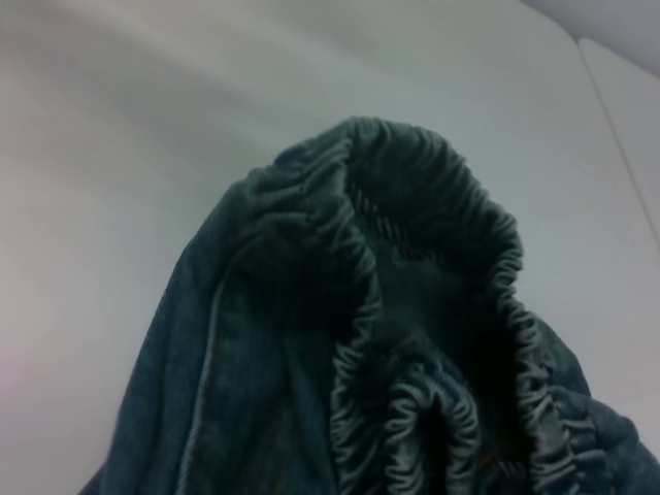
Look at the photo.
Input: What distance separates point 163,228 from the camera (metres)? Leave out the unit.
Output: 0.264
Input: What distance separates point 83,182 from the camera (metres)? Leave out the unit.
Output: 0.258
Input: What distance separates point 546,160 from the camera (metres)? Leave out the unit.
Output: 0.461
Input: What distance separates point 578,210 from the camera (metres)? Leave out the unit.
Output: 0.440
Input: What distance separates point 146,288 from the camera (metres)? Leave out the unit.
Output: 0.244
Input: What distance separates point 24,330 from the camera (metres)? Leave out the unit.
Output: 0.214
